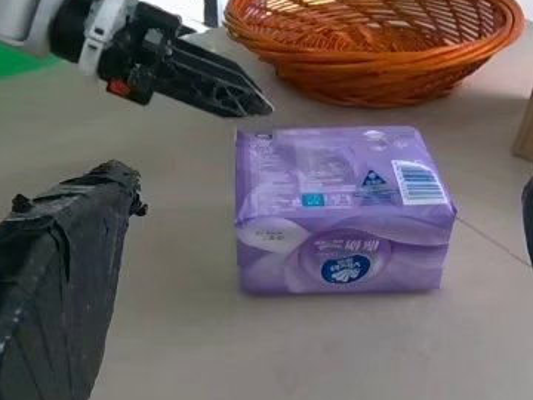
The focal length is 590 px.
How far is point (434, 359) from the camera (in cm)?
29.9
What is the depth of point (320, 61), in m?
0.46
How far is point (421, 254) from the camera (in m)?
0.32
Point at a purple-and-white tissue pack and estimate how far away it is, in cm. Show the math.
Location: (347, 209)
Opposite edges: (237, 212), (453, 207)
Span in pixels = √((453 - 237)² + (212 - 207)²) = 216 px
True span ≈ 11.5 cm
Depth = focal length × true span / span in pixels = 590 × 11.5 / 216 = 31.4 cm
